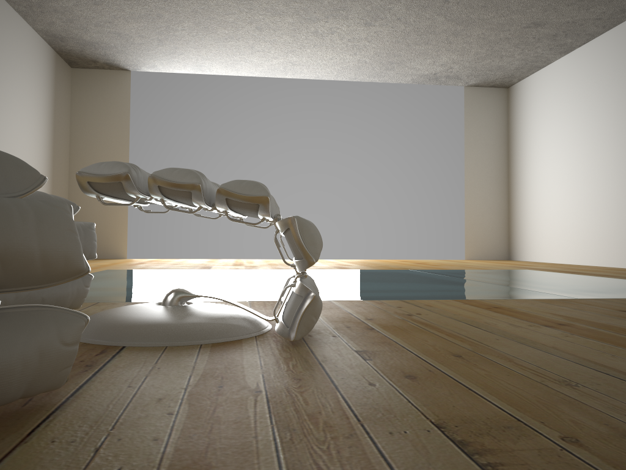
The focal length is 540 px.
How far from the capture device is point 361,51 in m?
6.30

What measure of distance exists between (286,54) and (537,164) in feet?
11.4

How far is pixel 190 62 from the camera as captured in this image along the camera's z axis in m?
6.74

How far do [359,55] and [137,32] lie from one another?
2.51m

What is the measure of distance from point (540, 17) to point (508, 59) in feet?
4.06

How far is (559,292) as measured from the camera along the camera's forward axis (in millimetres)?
2635

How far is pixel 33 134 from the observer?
226 inches

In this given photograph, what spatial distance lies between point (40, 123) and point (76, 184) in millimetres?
1163

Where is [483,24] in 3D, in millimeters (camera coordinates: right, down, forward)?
(1729, -1967, 5485)

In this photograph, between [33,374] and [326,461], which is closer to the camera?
[326,461]

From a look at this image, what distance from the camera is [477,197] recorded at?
7626mm

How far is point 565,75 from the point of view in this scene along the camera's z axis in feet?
20.9

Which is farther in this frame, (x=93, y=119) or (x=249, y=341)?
(x=93, y=119)

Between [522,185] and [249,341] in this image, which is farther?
[522,185]

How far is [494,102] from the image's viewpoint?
7722mm

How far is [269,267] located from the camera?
16.2ft

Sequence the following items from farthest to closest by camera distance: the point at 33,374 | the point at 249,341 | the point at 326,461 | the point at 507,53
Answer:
the point at 507,53, the point at 249,341, the point at 33,374, the point at 326,461

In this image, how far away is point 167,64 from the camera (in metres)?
6.81

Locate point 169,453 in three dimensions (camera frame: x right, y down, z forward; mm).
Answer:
(-163, 266, 614)

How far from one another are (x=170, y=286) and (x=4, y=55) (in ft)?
11.7

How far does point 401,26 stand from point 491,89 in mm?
2714

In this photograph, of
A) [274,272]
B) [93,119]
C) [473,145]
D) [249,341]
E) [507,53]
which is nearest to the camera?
[249,341]

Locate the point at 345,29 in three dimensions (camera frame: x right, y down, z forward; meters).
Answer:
(0.33, -1.97, 5.64)
